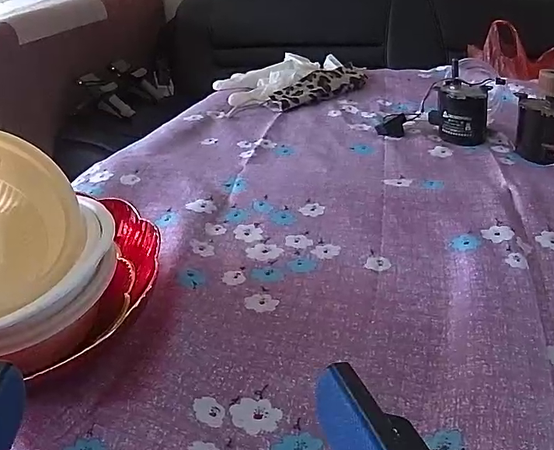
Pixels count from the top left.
Between the spot at pixel (207, 159) and the spot at pixel (101, 309), how far is it?
Options: 0.599 metres | 0.279 metres | 1.284 metres
Answer: 0.279 metres
is the spot at pixel (101, 309) closer than 0.4 metres to the camera
Options: No | Yes
Answer: Yes
Distance between the spot at pixel (408, 221) and the spot at pixel (404, 411) please
Options: 0.376 metres | 0.182 metres | 0.773 metres
Answer: 0.182 metres
